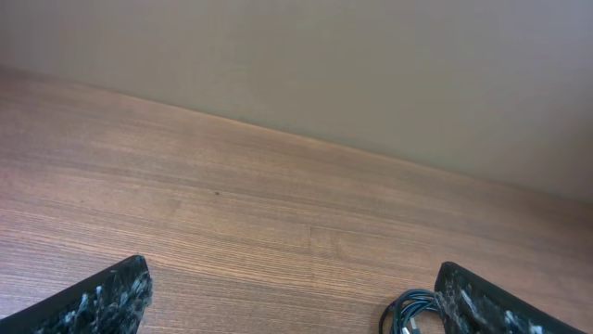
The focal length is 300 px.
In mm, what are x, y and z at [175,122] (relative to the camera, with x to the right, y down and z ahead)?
(-218, -82, 537)

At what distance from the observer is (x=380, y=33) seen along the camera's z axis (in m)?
0.543

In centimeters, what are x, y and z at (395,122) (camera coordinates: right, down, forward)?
(20.8, -9.5, 63.7)

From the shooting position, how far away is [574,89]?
605mm

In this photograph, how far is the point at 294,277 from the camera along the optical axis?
1.028 ft

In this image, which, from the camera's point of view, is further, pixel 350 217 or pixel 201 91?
pixel 201 91

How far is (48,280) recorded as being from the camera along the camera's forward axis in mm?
243

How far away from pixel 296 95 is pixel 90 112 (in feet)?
1.177

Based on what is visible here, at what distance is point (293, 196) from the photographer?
0.439 meters

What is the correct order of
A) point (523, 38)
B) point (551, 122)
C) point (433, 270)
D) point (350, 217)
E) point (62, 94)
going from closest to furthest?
point (433, 270) < point (350, 217) < point (62, 94) < point (523, 38) < point (551, 122)

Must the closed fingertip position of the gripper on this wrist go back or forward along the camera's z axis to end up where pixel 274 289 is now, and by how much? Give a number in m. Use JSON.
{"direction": "forward", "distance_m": 0.200}

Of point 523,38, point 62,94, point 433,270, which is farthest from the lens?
point 523,38

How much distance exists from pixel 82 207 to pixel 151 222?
2.87 inches

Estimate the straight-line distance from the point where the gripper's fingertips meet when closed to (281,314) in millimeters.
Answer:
206

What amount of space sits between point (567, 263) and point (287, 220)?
1.541ft

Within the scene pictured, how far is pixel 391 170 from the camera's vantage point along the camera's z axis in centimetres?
60.5

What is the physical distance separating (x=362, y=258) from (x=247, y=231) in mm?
143

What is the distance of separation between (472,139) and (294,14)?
1.521 ft

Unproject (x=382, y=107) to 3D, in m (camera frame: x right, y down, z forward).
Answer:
(0.175, -0.125, 0.617)

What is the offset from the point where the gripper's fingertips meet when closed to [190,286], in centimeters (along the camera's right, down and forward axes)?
(-9.7, 7.4, 17.9)

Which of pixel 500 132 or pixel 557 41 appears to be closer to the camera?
pixel 557 41

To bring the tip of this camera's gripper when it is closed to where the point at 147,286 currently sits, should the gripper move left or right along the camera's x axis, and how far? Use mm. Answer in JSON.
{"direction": "left", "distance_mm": 47}

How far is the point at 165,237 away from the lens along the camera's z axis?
313 mm

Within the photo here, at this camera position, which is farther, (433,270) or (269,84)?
(269,84)

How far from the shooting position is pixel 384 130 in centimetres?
64.5

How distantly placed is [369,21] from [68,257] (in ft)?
1.788

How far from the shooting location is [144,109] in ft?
1.804
